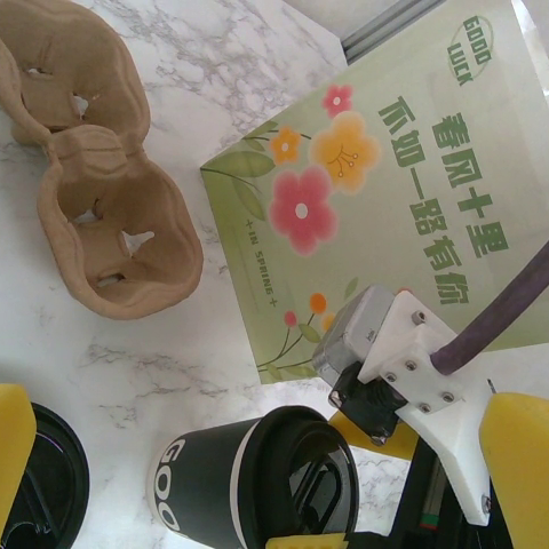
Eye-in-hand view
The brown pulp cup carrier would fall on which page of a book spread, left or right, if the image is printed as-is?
left

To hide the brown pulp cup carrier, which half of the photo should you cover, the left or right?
left

